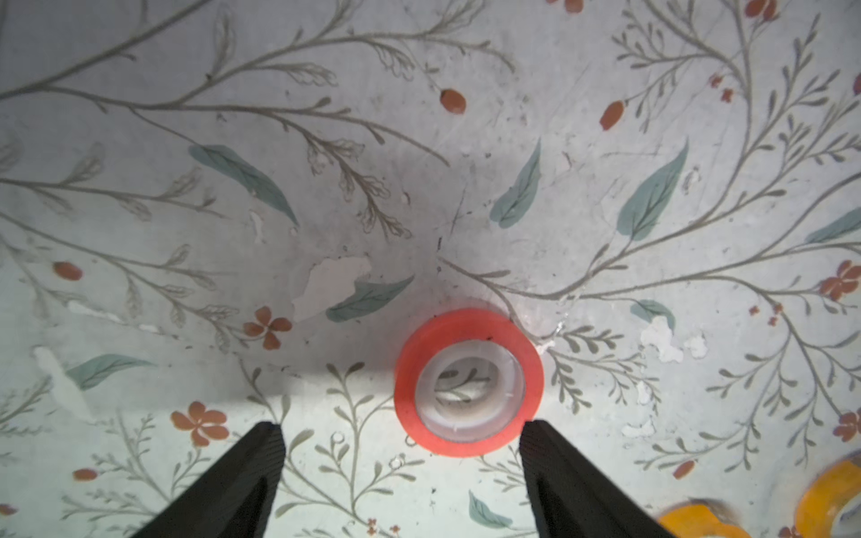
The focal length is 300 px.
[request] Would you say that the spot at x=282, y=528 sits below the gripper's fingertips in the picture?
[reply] yep
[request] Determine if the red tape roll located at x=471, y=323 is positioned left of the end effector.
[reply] nope
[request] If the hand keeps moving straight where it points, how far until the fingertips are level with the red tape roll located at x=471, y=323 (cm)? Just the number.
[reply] 2.1
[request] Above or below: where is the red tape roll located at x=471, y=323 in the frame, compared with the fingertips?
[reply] above
